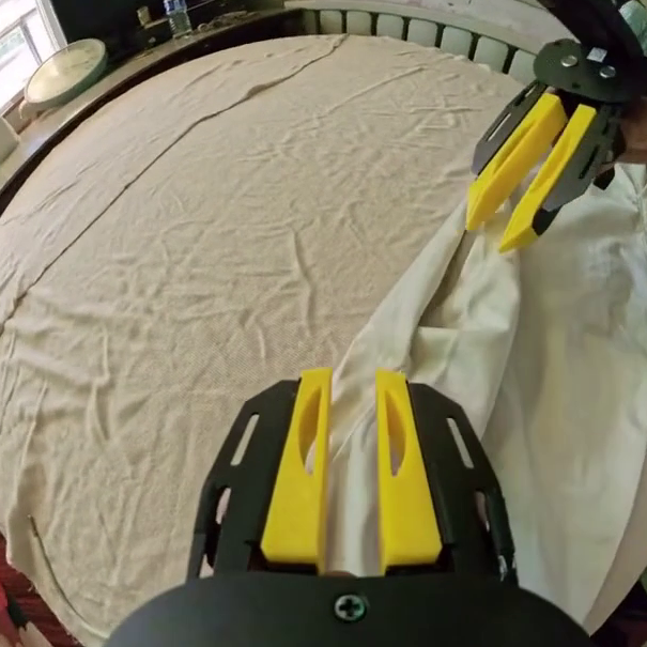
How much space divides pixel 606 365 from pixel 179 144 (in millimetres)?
606

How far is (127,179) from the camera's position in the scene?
38.0cm

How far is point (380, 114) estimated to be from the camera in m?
0.405

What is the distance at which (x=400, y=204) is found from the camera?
0.310 metres

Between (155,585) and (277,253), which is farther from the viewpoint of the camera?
(277,253)

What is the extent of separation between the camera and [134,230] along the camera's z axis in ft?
1.068

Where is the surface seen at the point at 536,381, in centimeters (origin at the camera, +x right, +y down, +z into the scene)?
(16.9, 4.0, 19.9)

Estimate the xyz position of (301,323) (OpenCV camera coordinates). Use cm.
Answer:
(-1.9, 0.0, 25.2)

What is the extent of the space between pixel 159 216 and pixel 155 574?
368mm

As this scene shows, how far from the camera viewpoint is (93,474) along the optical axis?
204 millimetres

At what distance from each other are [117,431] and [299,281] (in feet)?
0.694

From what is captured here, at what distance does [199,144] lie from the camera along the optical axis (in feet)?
1.300

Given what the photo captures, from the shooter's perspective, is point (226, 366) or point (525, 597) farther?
point (226, 366)

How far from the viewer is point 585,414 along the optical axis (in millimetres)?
179

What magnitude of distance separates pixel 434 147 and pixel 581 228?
216 mm

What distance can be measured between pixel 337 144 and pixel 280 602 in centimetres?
43.6

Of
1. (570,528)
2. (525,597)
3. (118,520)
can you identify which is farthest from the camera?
(118,520)

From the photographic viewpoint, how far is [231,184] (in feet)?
1.124

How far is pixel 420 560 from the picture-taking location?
0.167 ft

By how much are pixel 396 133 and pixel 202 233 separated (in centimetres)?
29.2

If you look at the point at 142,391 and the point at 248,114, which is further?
the point at 248,114

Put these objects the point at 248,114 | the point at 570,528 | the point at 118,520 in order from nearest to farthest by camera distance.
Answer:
the point at 570,528
the point at 118,520
the point at 248,114

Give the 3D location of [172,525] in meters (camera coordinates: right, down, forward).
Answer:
(-0.124, 0.150, 0.185)
